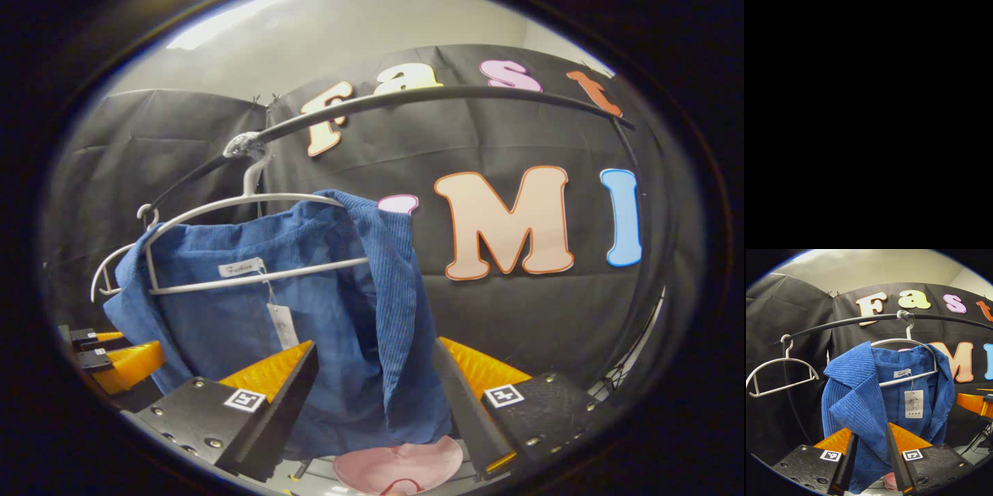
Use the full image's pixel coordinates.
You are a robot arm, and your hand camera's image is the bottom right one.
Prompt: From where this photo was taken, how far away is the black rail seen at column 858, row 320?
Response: 0.246 metres

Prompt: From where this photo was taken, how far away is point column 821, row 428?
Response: 0.757 metres

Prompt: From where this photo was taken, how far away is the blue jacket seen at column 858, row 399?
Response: 0.123 metres

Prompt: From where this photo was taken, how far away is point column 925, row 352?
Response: 0.271 metres

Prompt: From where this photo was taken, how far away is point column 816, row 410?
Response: 0.738 metres

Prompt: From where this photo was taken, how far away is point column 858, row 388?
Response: 0.126 metres

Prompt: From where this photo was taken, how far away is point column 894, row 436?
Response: 0.096 metres

